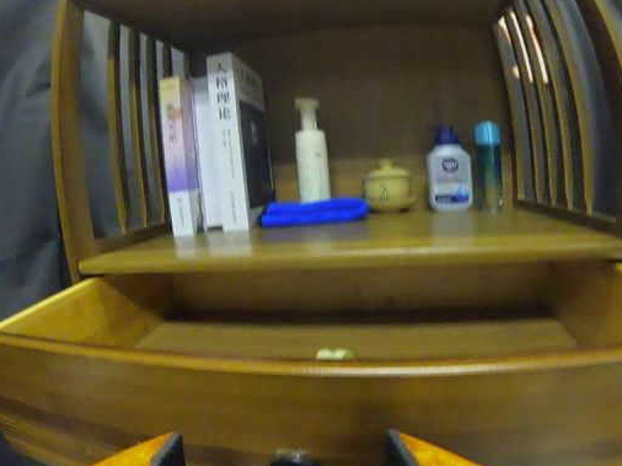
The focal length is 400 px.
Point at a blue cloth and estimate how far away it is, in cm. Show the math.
Location: (333, 209)
Edge pixels: (260, 215), (368, 209)
Apparent size = sqrt((368 - 260)^2 + (215 - 209)^2) = 108 px
Actual size: about 13.5 cm
Depth = focal length * actual size / apparent size = 400 * 13.5 / 108 = 50.0 cm
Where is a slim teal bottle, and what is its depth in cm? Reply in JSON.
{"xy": [486, 135], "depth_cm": 46.9}
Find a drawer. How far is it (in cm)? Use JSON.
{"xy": [552, 367], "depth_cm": 13.5}
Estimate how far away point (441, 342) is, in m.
0.37
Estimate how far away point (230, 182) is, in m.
0.48
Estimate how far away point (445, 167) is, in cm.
50.1
